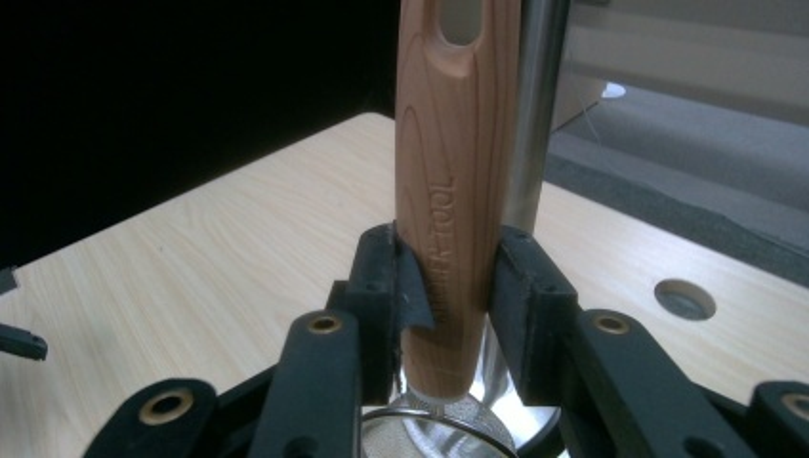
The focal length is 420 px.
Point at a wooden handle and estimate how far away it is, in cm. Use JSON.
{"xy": [456, 90], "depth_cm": 7.6}
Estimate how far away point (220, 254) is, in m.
0.453
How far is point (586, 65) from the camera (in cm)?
167.0
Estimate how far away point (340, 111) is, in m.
1.418
